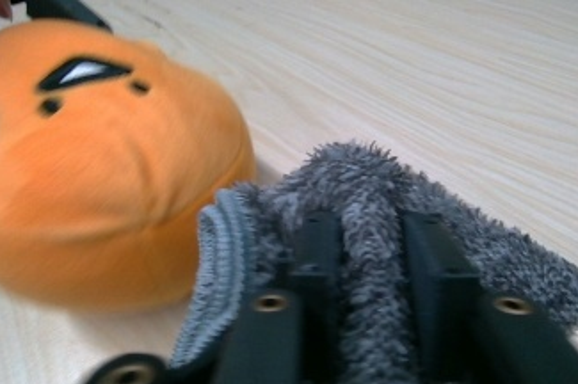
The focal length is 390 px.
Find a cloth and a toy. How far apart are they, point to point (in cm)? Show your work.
Cloth: pixel (372, 205), depth ~ 10.3 cm
Toy: pixel (88, 178), depth ~ 11.9 cm
Gap in the image plane ~ 8.7 cm
Depth gap = 11.9 - 10.3 = 1.6 cm
Total distance = sqrt(gap in the image plane**2 + depth gap**2) = sqrt(8.7**2 + 1.6**2) = 8.8 cm
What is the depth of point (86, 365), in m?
0.167
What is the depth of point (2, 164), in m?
0.116
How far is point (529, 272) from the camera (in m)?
0.095
